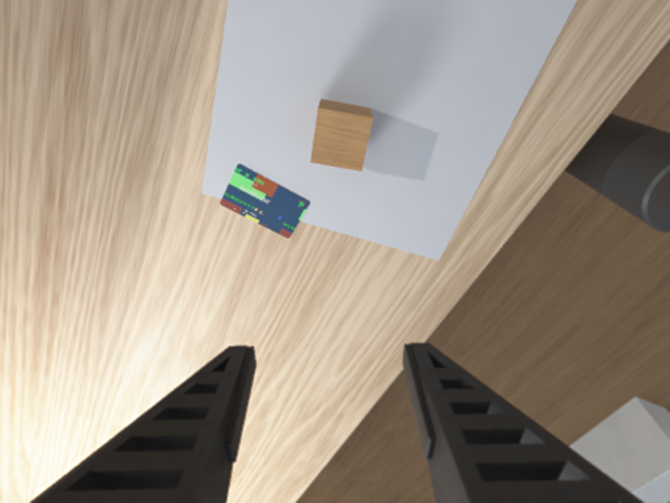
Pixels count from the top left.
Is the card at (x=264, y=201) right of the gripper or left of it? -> left
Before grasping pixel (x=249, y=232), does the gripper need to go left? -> yes
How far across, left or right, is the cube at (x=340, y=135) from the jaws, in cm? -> right by 1.2
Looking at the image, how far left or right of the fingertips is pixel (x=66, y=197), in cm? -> left by 28.8
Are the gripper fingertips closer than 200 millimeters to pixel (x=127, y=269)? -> no
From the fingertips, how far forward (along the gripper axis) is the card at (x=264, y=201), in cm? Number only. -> 32.0
